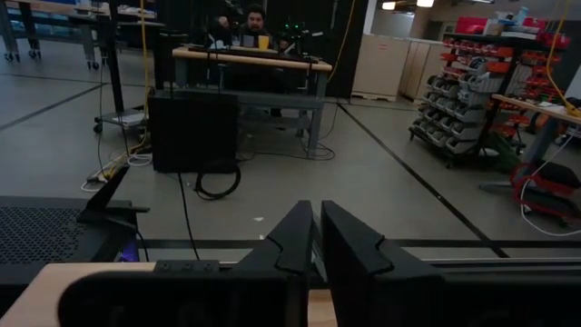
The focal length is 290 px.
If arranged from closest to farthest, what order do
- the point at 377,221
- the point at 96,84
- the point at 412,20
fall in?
the point at 377,221 → the point at 96,84 → the point at 412,20

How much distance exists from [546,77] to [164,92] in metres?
3.364

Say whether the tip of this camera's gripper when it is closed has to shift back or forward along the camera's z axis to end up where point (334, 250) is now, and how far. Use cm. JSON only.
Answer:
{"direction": "back", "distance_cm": 2.2}

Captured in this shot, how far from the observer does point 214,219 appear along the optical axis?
1800mm

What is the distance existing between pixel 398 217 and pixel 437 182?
0.841 meters

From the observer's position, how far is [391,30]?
198.23 inches

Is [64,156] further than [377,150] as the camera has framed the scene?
No

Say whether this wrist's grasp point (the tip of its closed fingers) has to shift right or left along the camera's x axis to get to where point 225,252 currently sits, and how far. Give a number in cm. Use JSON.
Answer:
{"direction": "left", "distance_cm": 36.9}

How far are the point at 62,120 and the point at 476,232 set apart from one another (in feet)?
11.725

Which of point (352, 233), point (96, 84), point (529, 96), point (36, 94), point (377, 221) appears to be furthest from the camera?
point (96, 84)

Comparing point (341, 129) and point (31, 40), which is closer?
point (341, 129)

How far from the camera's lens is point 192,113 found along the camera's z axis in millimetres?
2064

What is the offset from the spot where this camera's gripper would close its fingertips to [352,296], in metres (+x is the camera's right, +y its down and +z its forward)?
(0.005, 0.014, -0.036)

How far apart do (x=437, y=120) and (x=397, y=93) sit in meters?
2.216

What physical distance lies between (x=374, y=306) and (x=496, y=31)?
3535 millimetres

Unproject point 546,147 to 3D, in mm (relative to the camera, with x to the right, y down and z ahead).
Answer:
(2171, -162, 2479)

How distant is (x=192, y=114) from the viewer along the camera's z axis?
206.5 centimetres

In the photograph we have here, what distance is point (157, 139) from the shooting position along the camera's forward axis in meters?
2.089

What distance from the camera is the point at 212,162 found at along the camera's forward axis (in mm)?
2260

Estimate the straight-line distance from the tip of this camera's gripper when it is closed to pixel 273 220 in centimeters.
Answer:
180.1

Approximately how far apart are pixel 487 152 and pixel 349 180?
1.702 m

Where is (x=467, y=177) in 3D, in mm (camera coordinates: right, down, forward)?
(1681, 106, 2811)

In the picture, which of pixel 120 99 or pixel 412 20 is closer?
pixel 120 99

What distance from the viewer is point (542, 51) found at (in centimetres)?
263.1

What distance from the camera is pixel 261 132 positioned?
3.193 m

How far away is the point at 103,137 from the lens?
2.465 metres

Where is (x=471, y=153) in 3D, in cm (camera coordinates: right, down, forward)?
(186.3, -14.1, 303.4)
